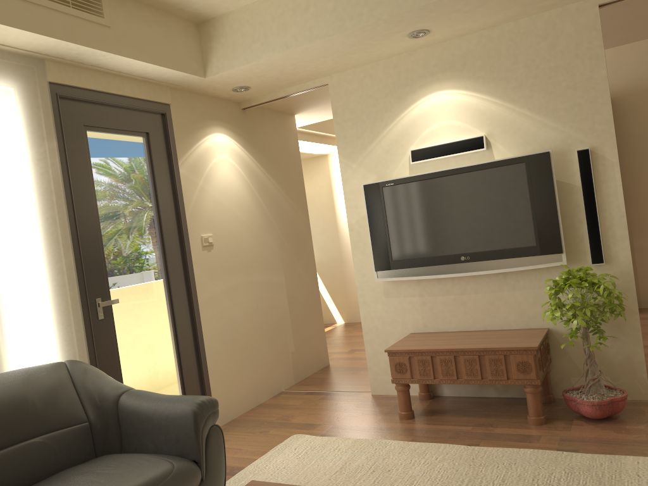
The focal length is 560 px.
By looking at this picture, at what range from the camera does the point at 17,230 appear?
3.04 meters

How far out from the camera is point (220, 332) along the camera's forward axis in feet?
14.4

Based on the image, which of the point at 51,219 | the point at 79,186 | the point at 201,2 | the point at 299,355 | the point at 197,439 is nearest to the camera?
the point at 197,439

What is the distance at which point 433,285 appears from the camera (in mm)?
4233

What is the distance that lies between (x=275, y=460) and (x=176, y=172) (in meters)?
2.15

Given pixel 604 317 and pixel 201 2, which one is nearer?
pixel 604 317

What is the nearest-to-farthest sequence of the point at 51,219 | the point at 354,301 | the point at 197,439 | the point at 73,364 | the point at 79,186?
the point at 197,439
the point at 73,364
the point at 51,219
the point at 79,186
the point at 354,301

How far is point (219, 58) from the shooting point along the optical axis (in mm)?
4052

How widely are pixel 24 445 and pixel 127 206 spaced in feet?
5.72

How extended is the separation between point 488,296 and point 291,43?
2240 mm

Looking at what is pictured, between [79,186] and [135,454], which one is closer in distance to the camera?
[135,454]

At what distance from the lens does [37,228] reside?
3.14 m

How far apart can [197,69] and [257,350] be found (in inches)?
91.5

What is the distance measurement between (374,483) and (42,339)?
6.45ft

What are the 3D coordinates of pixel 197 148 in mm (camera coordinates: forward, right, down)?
(4415, -993, -744)

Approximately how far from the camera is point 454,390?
13.8ft

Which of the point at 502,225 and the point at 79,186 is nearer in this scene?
the point at 79,186

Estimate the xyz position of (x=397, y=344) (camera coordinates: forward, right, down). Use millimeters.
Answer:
(4004, 521, 725)

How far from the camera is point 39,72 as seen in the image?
3260 mm

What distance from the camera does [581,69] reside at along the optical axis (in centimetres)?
364

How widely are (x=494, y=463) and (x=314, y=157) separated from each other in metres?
5.95

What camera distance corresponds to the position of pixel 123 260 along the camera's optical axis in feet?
12.2

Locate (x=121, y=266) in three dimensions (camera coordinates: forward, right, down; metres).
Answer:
(3.71, -1.34, 0.15)
